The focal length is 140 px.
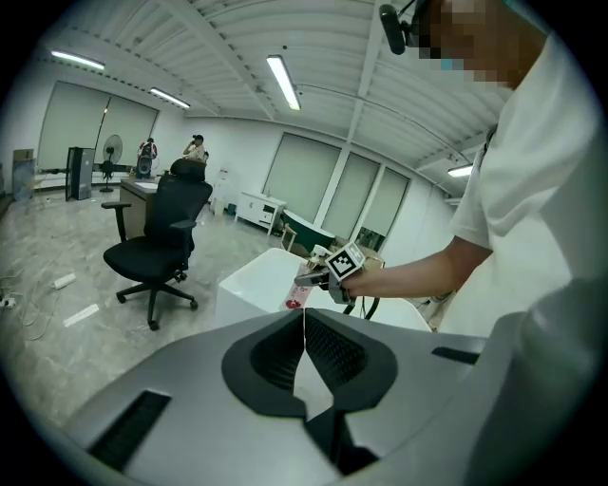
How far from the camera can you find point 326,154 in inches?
120.67

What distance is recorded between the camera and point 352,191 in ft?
10.484

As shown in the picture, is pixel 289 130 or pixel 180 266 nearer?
pixel 180 266

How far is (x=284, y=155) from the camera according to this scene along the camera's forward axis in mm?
3214

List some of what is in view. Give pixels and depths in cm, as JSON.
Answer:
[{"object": "bottle", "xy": [296, 295], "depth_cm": 43.9}, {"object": "bathtub", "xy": [249, 280], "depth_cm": 74.1}]

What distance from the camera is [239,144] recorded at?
10.411 feet

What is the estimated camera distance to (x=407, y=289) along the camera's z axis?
29.4cm

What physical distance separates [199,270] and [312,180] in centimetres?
293.7

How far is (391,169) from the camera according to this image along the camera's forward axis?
2.850 meters

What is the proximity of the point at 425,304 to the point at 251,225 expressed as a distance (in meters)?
4.427

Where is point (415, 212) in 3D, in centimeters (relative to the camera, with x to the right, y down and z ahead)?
(267.8, -71.6, 290.1)

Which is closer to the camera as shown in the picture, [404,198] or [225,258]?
[225,258]

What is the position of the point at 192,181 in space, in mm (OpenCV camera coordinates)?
(-928, -502, 967)

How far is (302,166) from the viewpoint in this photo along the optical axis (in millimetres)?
3226

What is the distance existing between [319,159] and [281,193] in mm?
1228

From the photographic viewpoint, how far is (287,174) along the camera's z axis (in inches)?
130.82

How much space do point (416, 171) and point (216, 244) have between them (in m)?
4.267
